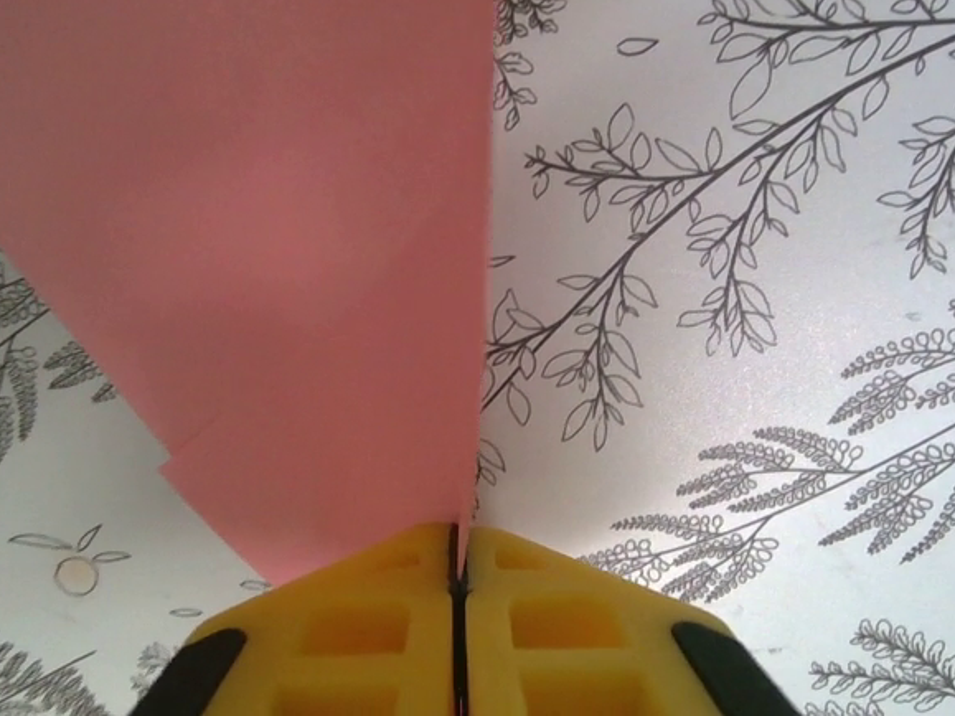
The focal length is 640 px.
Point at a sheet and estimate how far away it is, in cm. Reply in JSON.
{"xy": [743, 253], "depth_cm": 9.9}
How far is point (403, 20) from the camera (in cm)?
9.3
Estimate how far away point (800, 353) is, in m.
0.101
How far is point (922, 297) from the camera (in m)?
0.098
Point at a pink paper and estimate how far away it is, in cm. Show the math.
Location: (215, 131)
Opposite edges: (7, 253), (484, 253)
Size in pixels = 484 - 7 = 477 px
Physical size ≈ 7.9 cm
Depth = focal length · physical size / size in pixels = 640 · 7.9 / 477 = 10.6 cm
